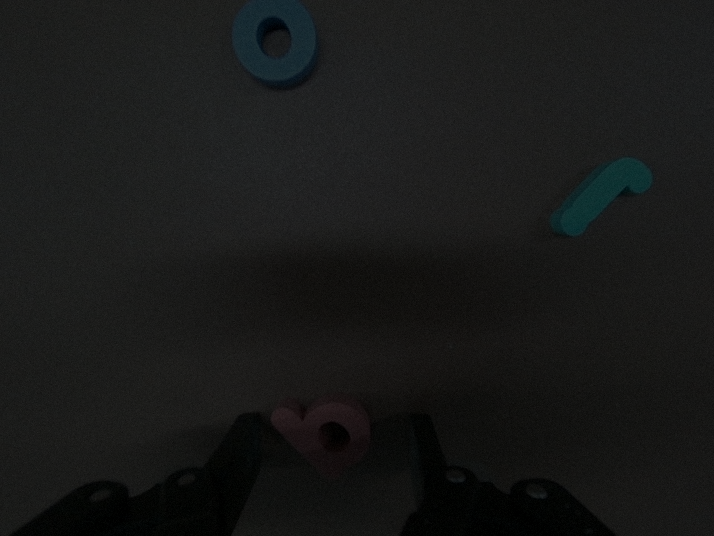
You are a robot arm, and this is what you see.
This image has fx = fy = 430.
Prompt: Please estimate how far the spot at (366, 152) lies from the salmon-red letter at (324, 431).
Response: Approximately 9.6cm.

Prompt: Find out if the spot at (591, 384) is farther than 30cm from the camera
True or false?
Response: false

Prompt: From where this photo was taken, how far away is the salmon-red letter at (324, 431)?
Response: 15.1cm, roughly.

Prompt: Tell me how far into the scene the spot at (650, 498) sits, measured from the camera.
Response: It's about 16.2cm away.

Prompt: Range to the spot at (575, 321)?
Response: About 15.0cm.

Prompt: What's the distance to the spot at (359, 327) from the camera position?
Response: I'd estimate 14.8cm.

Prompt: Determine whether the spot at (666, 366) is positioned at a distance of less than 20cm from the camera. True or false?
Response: true

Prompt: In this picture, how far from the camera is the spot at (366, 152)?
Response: Close to 14.0cm.

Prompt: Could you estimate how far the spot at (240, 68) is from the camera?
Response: The camera is 13.5cm from the spot at (240, 68).

